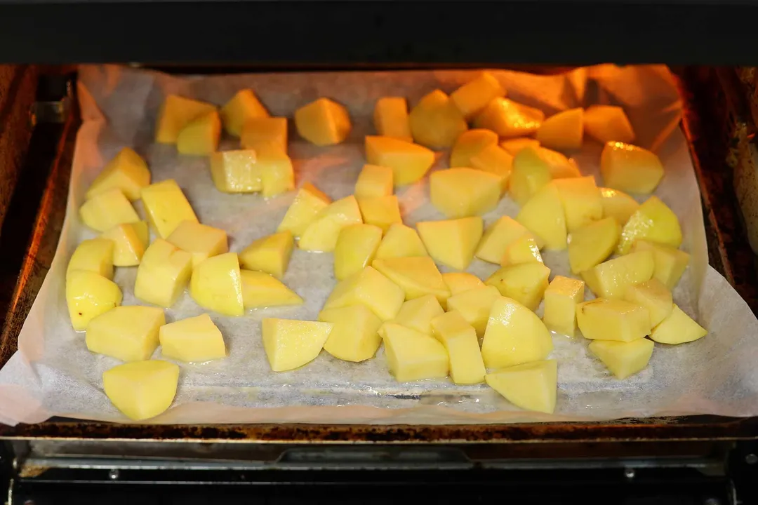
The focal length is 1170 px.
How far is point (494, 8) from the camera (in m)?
0.47
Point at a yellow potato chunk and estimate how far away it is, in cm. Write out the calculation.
Pixel: (368, 294)
Edges: (332, 290), (405, 297)
Span in the image = sqrt((405 - 332)^2 + (297 - 290)^2) = 73 px
True span ≈ 4.0 cm
Depth = focal length * true span / span in the image = 1170 * 4.0 / 73 = 64.1 cm
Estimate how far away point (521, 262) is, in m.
0.66
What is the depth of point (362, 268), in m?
0.67
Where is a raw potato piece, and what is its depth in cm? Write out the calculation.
Pixel: (125, 332)
Edges: (85, 341), (165, 323)
Span in the image = sqrt((165 - 85)^2 + (341 - 323)^2) = 82 px
True span ≈ 4.4 cm
Depth = focal length * true span / span in the image = 1170 * 4.4 / 82 = 62.8 cm
